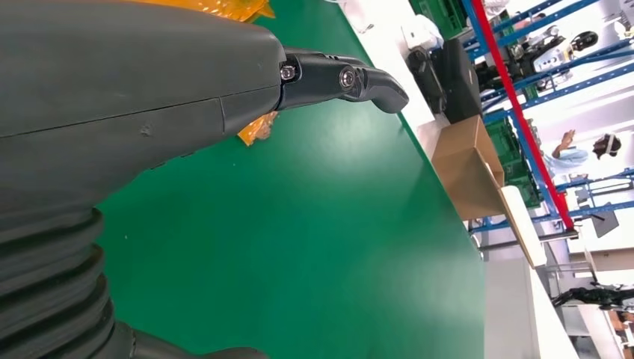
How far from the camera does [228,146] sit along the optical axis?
36.2 centimetres

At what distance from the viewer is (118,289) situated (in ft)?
0.802
